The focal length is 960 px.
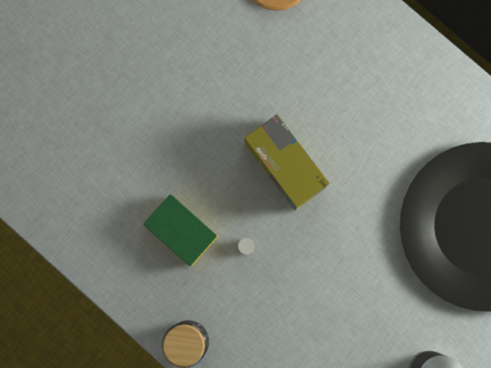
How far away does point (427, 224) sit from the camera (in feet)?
4.918

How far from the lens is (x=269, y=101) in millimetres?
1527

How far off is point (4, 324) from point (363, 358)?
1.167 meters

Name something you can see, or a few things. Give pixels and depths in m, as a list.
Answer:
- box [285,162]: 1.447 m
- sponge [180,230]: 1.473 m

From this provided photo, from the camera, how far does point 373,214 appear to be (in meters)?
1.509

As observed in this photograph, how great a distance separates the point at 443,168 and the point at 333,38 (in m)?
0.270

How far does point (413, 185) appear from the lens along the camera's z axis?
4.906 ft

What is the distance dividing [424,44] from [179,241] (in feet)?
1.638

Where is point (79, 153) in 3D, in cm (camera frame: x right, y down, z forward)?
(-26.3, -4.8, 152.1)

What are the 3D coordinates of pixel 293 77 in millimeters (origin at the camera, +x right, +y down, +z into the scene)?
(76, -169, 1531)

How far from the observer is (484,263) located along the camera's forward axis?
1496 mm

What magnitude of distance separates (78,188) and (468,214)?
613mm

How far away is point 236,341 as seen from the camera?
4.893 feet

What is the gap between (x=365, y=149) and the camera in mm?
1519

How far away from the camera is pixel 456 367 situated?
135.2 centimetres
